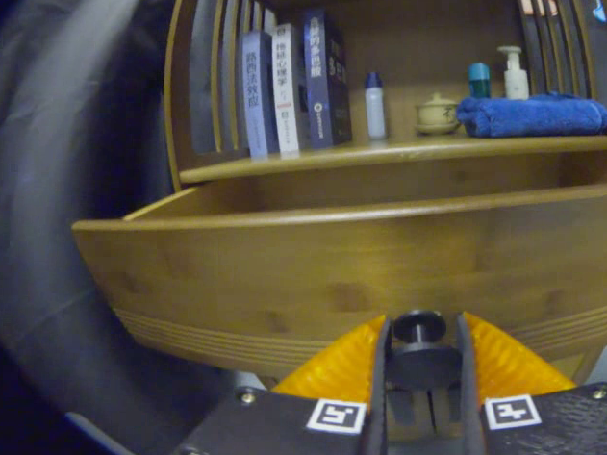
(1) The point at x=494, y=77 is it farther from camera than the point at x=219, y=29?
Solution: yes
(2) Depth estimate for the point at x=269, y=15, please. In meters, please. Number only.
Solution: 0.547
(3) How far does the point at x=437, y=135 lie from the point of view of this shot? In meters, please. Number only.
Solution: 0.445
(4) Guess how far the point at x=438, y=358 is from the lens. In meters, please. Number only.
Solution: 0.108
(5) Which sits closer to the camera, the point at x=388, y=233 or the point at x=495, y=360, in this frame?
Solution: point at x=495, y=360
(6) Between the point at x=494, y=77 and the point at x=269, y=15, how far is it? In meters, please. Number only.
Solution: 0.517
